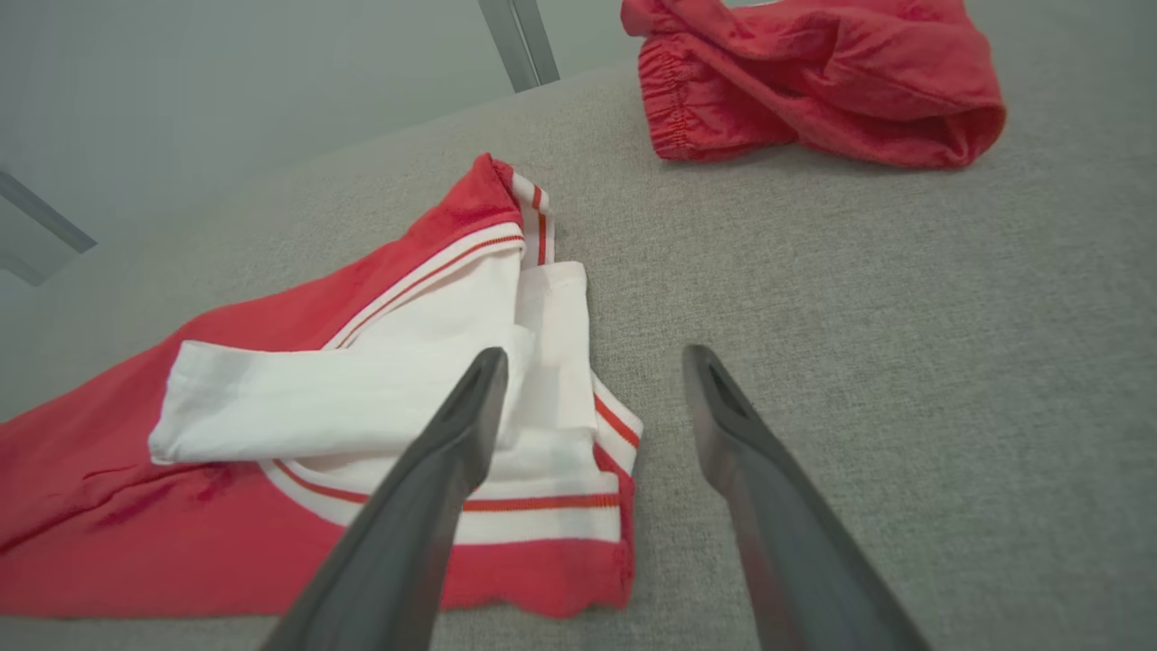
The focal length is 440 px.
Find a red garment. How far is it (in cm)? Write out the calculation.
Pixel: (857, 78)
Opposite edges: (642, 84), (997, 84)
Size in pixels = 997 - 642 = 355 px
Physical size: about 13.0 cm
Depth = focal length * physical size / size in pixels = 440 * 13.0 / 355 = 16.1 cm
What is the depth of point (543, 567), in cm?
12.5
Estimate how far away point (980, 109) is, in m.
0.155
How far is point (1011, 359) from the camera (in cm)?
12.7
